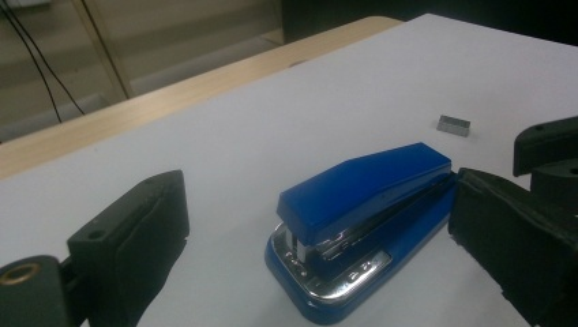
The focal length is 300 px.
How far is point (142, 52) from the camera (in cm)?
126.6
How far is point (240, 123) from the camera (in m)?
0.271
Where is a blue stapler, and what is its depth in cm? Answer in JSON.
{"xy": [364, 213], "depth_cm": 13.6}
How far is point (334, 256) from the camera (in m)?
0.144
